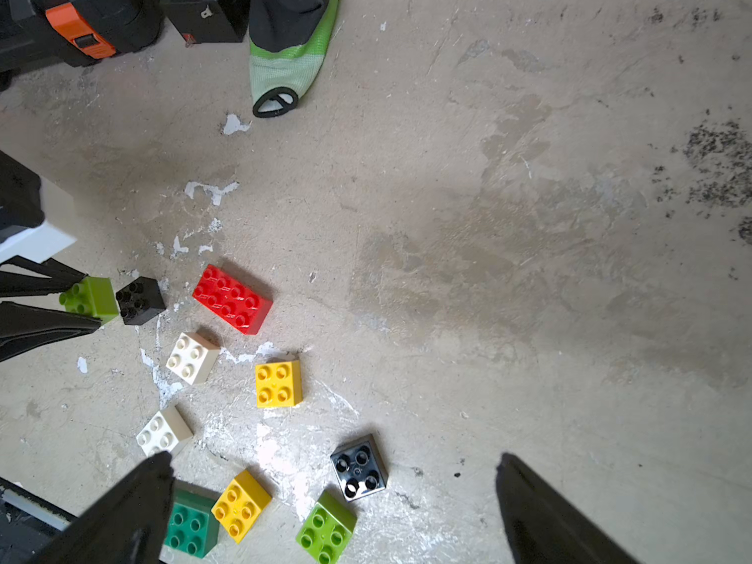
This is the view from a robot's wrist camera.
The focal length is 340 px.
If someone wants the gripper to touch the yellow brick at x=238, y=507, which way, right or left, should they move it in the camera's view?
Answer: left
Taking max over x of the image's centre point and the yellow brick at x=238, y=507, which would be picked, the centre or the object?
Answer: the centre
